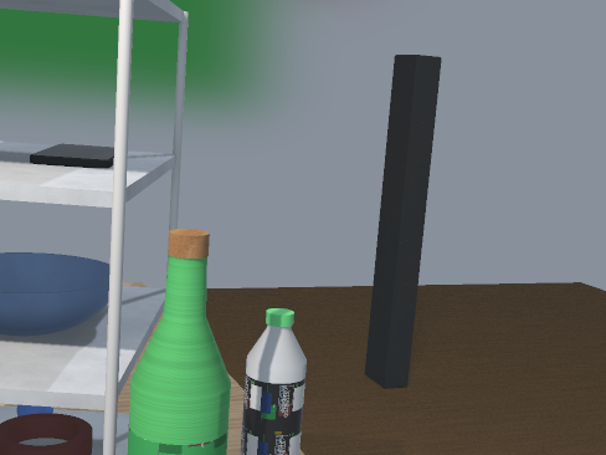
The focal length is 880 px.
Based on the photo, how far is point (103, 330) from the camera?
0.842 meters

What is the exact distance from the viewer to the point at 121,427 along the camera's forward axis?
3.312ft

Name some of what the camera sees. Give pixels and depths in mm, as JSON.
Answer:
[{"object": "phone", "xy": [75, 156], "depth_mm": 805}, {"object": "bottle", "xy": [273, 398], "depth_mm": 928}]

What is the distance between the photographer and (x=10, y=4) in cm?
89.6

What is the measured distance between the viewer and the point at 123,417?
104.0 centimetres

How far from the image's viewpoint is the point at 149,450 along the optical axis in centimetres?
64.1

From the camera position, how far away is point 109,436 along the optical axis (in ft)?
2.201
